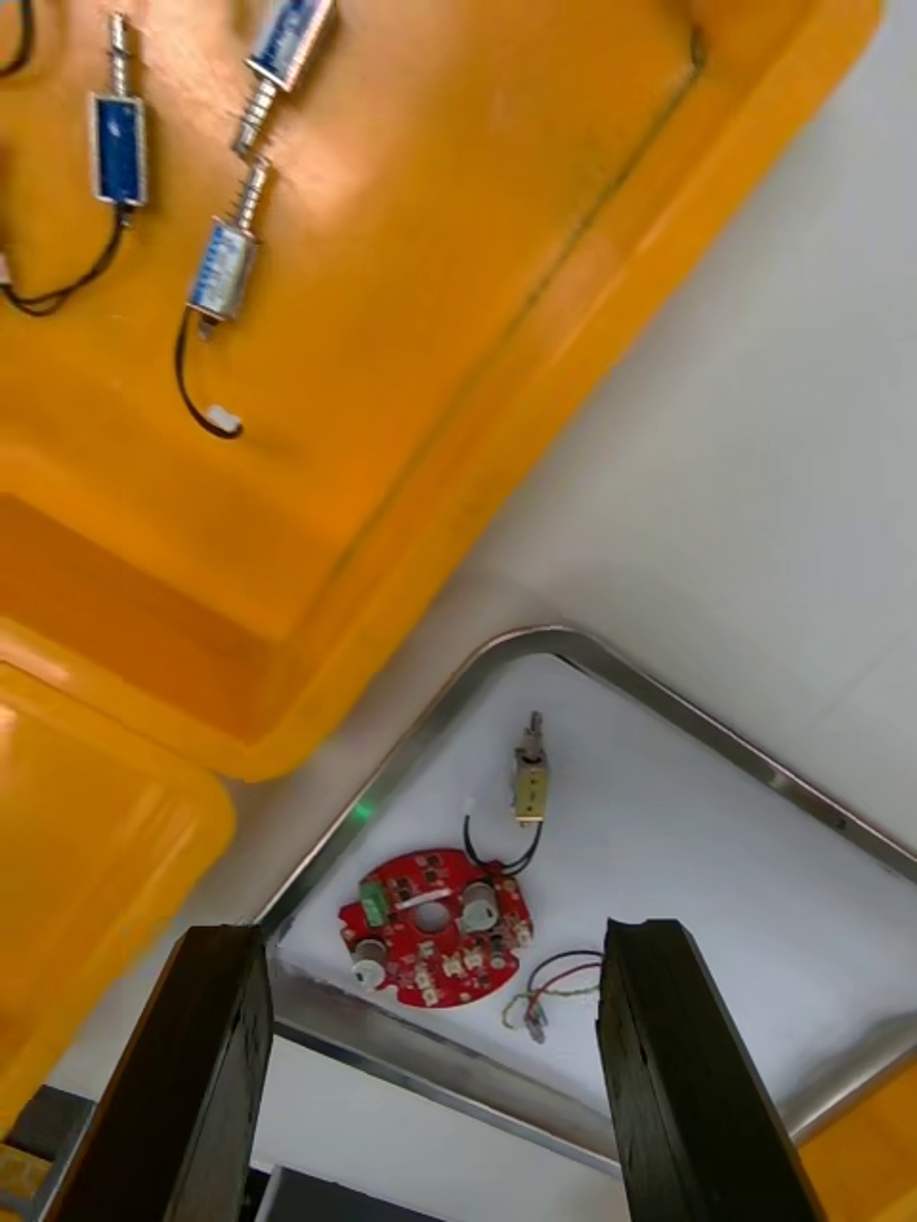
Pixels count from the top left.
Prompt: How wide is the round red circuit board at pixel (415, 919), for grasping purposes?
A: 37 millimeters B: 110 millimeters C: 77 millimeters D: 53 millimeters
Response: C

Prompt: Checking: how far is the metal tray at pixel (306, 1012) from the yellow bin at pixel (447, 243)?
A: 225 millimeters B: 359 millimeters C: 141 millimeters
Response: B

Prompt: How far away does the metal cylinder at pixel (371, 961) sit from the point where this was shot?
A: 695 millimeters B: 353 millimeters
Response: B

